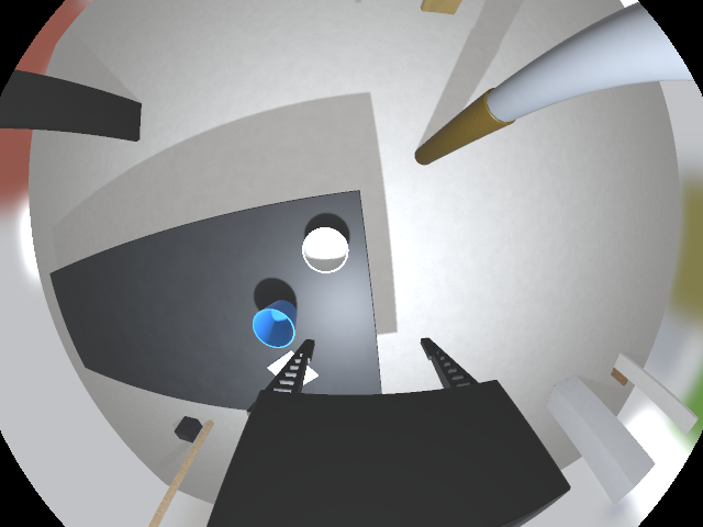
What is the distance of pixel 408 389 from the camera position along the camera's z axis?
4.461ft

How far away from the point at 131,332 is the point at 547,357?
240.5 cm

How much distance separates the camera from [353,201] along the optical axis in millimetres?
454

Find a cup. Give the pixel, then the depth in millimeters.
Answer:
(276, 324), 511 millimeters

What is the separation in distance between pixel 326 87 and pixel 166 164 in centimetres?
101.0

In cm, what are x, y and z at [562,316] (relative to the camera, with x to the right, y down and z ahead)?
(149.6, 37.7, 122.3)

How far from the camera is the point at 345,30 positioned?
855mm

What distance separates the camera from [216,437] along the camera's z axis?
5.311ft

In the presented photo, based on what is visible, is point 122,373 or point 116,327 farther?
point 122,373

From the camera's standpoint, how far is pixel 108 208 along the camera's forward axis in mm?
1111

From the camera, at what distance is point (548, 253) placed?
3.674 feet

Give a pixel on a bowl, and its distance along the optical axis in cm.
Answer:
(325,249), 47.5 cm

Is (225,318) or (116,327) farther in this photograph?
(116,327)

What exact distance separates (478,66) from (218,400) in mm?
1897

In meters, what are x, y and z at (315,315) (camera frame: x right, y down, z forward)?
(-0.078, 0.114, 0.515)

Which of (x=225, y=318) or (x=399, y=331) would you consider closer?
(x=225, y=318)

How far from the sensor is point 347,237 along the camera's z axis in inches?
18.58

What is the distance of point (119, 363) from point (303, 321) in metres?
0.926

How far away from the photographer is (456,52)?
863mm
